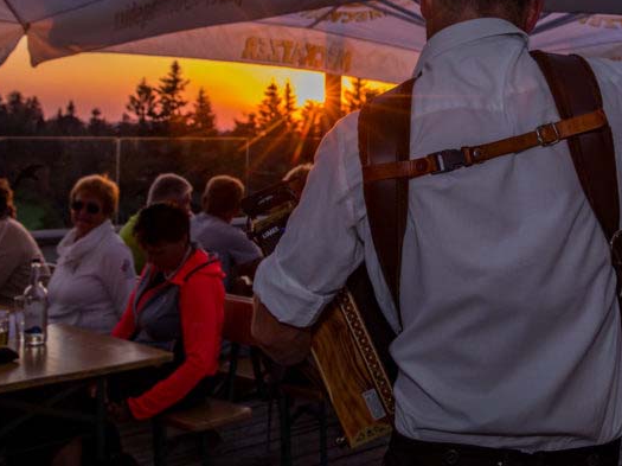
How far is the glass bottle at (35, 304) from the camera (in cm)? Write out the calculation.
Opposite edges: (34, 262), (34, 347)
Real size ≈ 36.2 cm
Apparent size = 347 - 262 = 85 px
Focal length ≈ 930 px
Distance from the camera = focal length · real size / apparent size = 930 · 36.2 / 85 = 396.1 cm
